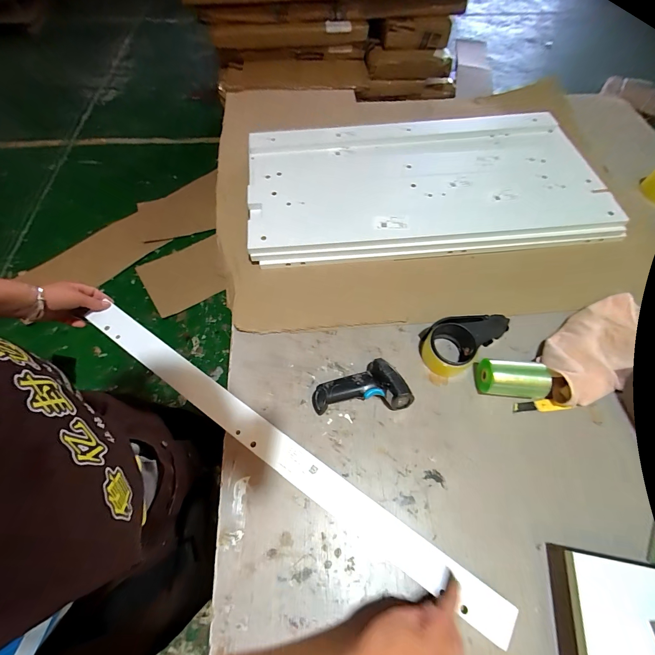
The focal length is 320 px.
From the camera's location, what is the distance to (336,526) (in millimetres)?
451

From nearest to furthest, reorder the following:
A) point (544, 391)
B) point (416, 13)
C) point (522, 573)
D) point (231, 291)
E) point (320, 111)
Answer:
1. point (522, 573)
2. point (544, 391)
3. point (231, 291)
4. point (320, 111)
5. point (416, 13)

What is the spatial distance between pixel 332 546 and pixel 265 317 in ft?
1.254

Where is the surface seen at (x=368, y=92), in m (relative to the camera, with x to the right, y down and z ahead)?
(0.207, -1.194, 1.604)

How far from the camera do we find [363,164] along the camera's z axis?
73.1 centimetres

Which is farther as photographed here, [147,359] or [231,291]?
[231,291]

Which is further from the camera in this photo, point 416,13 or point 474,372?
point 416,13

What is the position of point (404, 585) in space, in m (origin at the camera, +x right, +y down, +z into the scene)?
(0.102, 0.344, 0.420)

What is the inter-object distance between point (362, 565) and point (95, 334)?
0.831 m

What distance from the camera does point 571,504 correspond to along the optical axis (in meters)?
0.458

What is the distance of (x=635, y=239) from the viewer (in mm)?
679

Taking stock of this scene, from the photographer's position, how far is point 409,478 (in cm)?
48.4

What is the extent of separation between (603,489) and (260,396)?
0.536 meters

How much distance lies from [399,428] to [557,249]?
0.524m

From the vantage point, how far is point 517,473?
0.483 m

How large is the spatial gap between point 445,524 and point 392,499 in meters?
0.080

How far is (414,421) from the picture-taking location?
0.523 meters

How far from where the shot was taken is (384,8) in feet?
4.668

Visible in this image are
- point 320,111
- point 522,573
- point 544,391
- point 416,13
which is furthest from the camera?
point 416,13

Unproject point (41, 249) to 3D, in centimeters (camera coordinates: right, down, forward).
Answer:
(-148.4, -40.4, 163.6)

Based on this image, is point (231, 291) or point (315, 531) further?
point (231, 291)

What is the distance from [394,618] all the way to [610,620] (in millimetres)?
265

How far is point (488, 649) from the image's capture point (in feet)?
1.290
